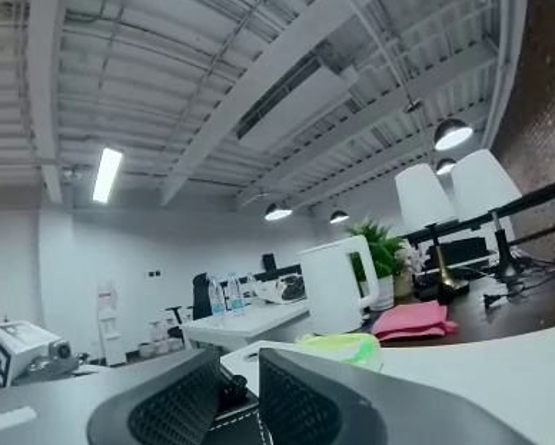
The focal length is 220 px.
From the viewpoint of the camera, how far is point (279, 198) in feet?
19.009

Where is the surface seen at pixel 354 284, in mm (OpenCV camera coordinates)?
(203, 156, 547)

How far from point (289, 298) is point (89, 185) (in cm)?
394.4

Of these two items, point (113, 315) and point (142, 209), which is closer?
point (113, 315)

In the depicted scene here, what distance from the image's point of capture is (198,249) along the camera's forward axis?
13.796 ft

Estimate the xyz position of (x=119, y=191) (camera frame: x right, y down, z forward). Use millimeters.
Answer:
(-2940, -665, 3408)

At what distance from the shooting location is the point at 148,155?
2926 millimetres

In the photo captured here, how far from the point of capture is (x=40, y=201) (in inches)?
90.67

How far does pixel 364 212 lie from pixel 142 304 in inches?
206.83

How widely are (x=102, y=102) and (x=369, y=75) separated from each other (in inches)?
133.27

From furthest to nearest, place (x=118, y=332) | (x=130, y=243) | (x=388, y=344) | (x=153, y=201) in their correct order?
1. (x=153, y=201)
2. (x=130, y=243)
3. (x=118, y=332)
4. (x=388, y=344)

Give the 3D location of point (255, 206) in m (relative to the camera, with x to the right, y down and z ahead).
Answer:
(-0.563, -0.411, 5.553)

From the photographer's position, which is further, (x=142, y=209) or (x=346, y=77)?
(x=142, y=209)

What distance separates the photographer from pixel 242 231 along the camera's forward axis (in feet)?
16.691

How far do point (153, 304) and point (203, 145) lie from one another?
9.300 ft

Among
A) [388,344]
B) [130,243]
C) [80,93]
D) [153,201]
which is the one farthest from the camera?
[153,201]

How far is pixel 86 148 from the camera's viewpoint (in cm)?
223.5

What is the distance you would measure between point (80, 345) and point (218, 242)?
328.8 cm

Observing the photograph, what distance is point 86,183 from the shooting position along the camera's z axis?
288.7cm

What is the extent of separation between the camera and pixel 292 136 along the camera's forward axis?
10.515ft

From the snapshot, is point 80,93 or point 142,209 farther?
point 142,209

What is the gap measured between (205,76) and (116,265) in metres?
3.220

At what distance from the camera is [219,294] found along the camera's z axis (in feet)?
3.004
